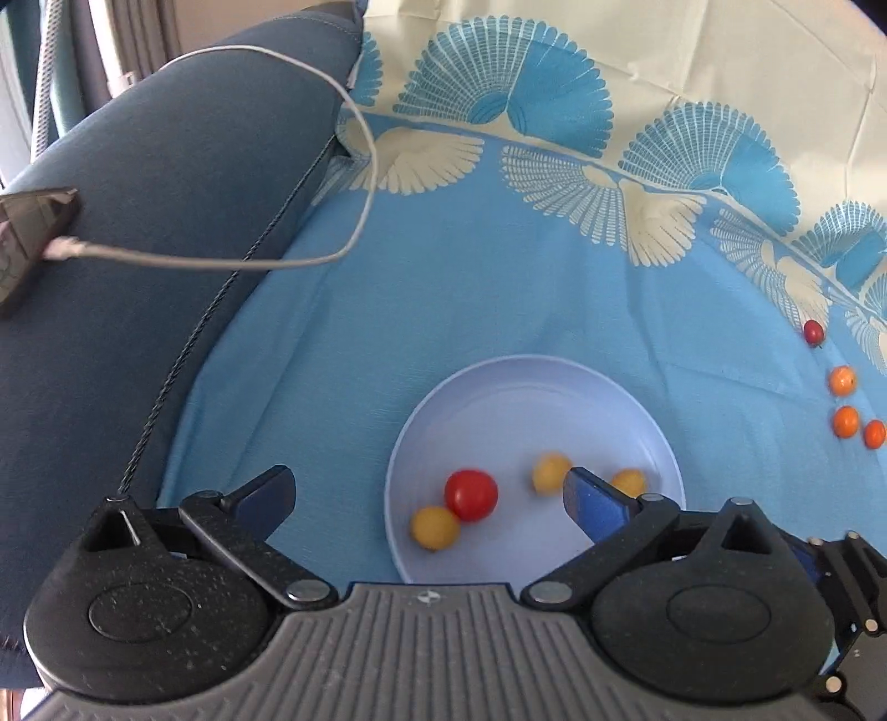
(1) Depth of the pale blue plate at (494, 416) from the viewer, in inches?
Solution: The camera is separated from the pale blue plate at (494, 416) by 10.1 in.
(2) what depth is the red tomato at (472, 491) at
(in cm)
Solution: From the viewpoint of this photo, the red tomato at (472, 491) is 21.4 cm away.
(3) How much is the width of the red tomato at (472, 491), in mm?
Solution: To grasp the red tomato at (472, 491), the gripper must open about 29 mm.
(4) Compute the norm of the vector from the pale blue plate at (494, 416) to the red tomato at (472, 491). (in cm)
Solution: The Euclidean distance from the pale blue plate at (494, 416) to the red tomato at (472, 491) measures 5.8 cm.
